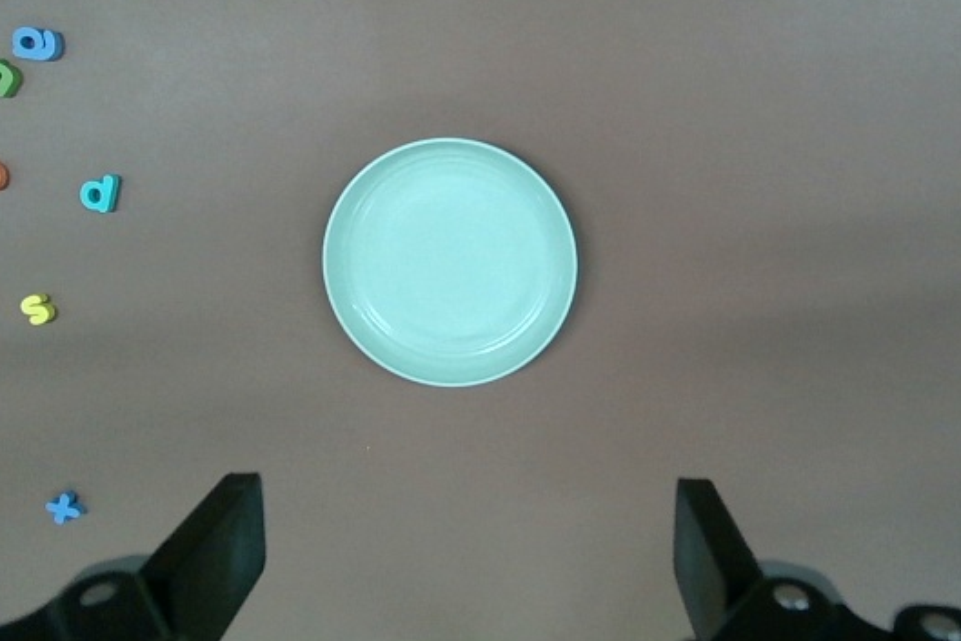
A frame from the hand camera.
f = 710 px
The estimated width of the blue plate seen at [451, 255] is 0.199 m.
